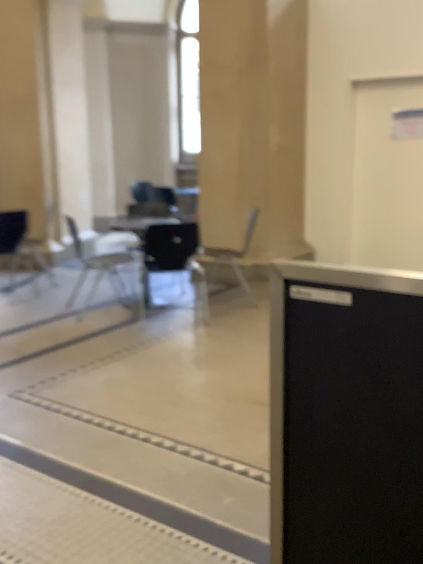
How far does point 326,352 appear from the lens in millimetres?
1194

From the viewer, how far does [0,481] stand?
2.77 meters

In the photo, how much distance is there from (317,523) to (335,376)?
0.31 meters

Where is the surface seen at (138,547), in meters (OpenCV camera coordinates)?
(-0.26, 0.93, 2.31)

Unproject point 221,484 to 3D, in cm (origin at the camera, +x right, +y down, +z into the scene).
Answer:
(4, 83, 270)

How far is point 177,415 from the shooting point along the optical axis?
3.39 m

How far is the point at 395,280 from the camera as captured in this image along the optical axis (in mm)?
1088

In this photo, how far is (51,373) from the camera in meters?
4.02

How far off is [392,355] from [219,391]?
264cm

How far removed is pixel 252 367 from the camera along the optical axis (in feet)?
13.3

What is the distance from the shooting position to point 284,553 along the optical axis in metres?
1.33

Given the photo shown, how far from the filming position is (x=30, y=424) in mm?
3303

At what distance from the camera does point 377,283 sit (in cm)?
111

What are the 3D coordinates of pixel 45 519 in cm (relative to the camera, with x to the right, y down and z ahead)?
(-62, 89, 248)
